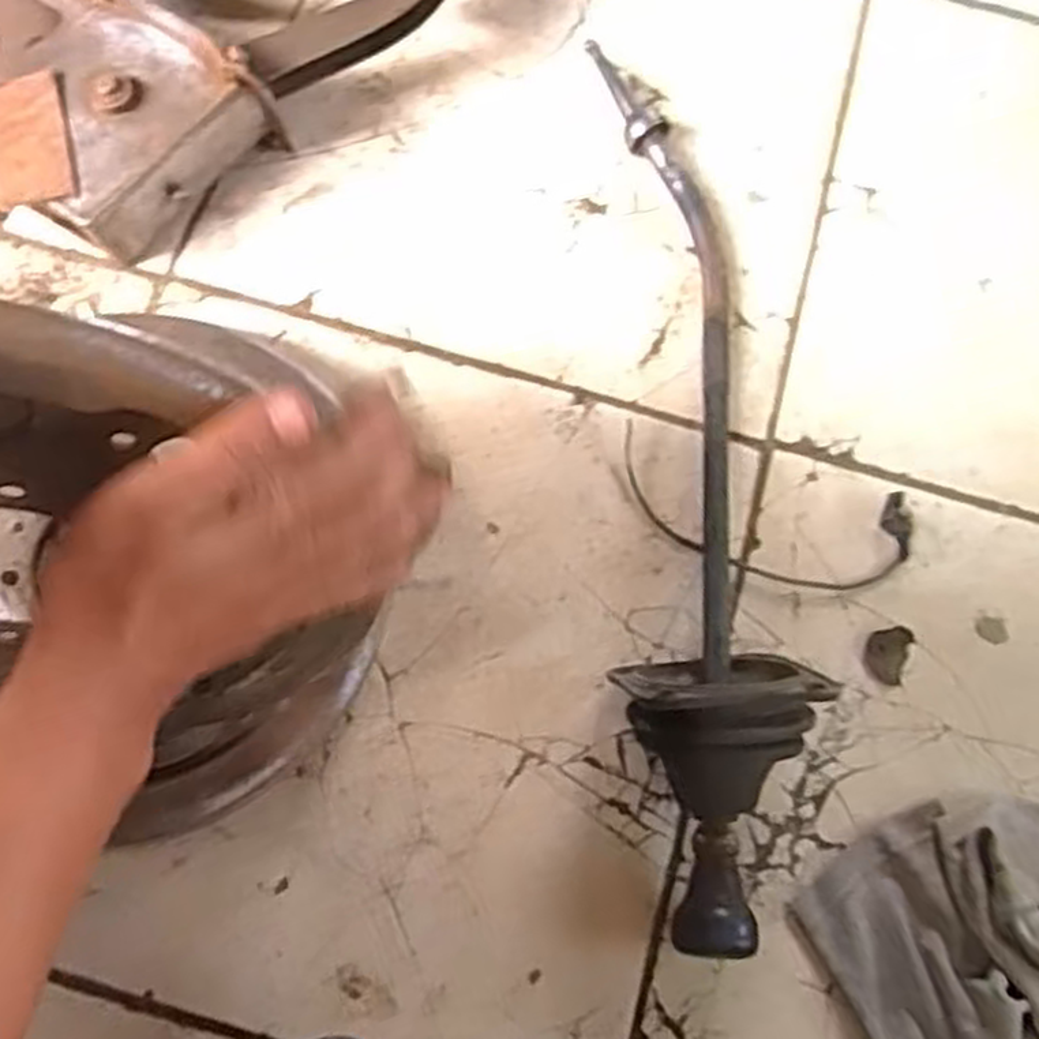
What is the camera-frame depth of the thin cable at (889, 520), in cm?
64.3
